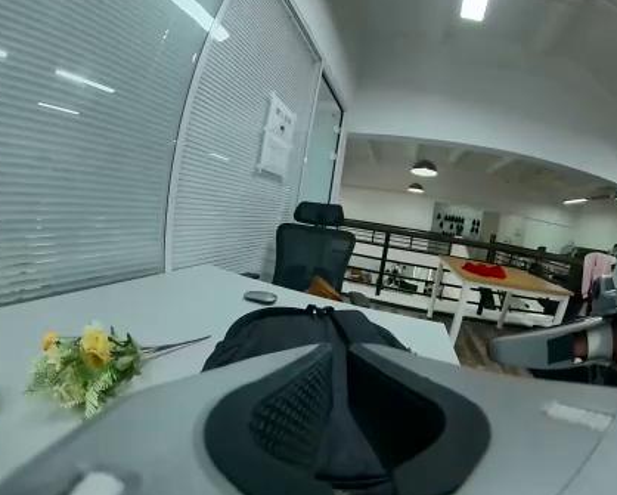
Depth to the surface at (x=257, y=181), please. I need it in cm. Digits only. 126.3
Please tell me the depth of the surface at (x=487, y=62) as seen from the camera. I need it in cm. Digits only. 177.5
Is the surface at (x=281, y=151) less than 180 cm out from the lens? yep
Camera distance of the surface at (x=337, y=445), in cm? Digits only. 22.0
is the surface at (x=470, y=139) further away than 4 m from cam nope
